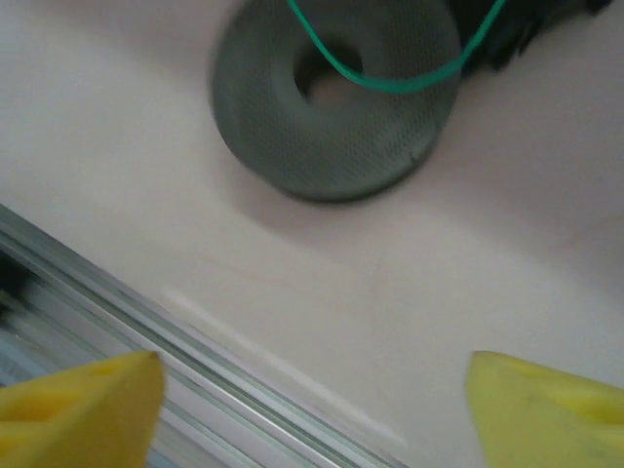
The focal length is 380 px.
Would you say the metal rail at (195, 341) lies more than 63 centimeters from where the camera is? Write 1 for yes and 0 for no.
0
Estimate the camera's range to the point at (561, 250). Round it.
32 centimeters
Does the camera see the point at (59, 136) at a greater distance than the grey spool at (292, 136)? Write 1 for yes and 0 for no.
1
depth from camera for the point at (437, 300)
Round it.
34 centimeters
